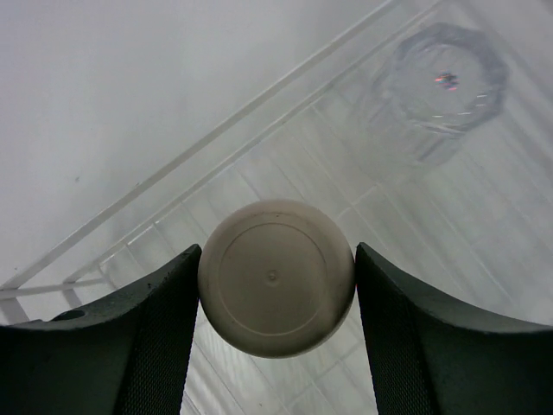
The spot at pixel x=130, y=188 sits 12.2 in from the camera.
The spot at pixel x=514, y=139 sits 12.5 in from the camera.
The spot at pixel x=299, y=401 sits 11.2 in from the camera.
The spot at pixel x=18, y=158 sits 12.3 in from the camera.
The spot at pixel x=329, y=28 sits 13.1 in from the camera.
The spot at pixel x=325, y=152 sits 12.4 in from the camera.
